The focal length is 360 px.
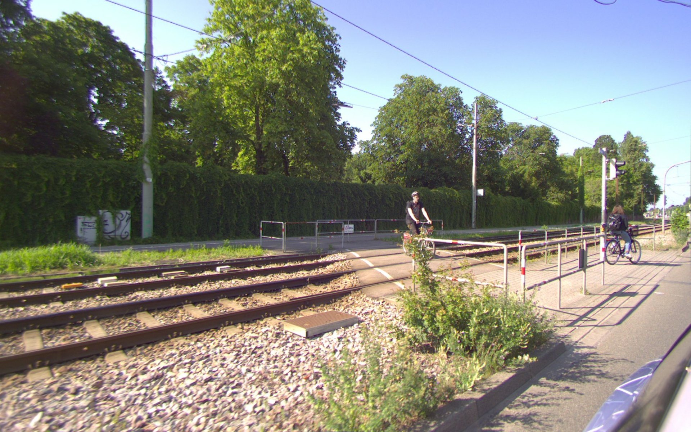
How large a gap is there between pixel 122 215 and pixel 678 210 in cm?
2928

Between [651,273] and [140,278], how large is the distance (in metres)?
12.5

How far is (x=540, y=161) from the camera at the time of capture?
48.2 m

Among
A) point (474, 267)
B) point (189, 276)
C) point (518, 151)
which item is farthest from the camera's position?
point (518, 151)

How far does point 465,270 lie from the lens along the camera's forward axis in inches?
336

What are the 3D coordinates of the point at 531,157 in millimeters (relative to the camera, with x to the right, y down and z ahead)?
(25962, -7171, 48638)

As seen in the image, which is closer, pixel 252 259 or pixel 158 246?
pixel 252 259

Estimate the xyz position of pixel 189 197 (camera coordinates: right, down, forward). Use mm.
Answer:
(-6298, -556, 14859)

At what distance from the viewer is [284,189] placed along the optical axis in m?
17.9

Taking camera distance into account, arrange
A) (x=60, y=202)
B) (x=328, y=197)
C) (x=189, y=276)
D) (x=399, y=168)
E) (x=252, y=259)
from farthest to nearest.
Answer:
(x=399, y=168)
(x=328, y=197)
(x=60, y=202)
(x=252, y=259)
(x=189, y=276)

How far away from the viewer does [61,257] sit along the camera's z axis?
27.5 feet

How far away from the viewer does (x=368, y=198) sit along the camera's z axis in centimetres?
2216

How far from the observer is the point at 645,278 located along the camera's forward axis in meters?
8.42

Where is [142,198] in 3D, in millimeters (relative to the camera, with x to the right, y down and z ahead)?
(-7491, -468, 13478)

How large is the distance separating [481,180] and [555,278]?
29.0 meters

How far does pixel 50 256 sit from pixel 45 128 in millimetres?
7468

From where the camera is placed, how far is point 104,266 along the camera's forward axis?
8.47 meters

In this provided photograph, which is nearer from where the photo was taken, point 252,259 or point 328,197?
point 252,259

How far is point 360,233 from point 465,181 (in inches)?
958

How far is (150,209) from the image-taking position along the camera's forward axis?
44.2 feet

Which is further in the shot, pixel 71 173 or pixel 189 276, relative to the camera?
pixel 71 173

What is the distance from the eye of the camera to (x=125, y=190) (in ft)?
43.5

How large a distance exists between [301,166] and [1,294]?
629 inches
